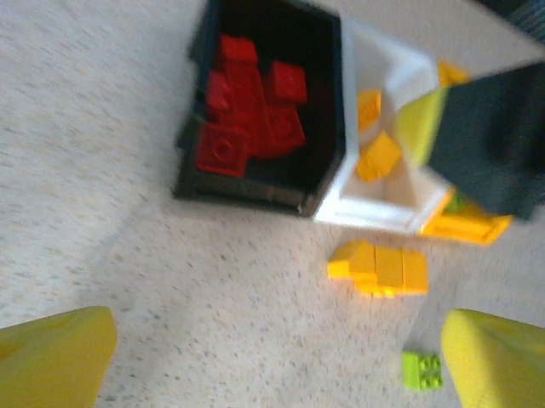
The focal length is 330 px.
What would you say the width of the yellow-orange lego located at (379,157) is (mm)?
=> around 35 mm
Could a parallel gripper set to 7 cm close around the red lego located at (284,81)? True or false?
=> true
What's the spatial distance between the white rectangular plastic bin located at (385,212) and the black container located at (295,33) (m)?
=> around 0.185 m
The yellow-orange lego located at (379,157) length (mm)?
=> around 51 mm
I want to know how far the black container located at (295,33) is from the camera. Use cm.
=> around 30.4 cm
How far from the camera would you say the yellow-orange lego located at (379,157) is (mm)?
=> around 335 mm
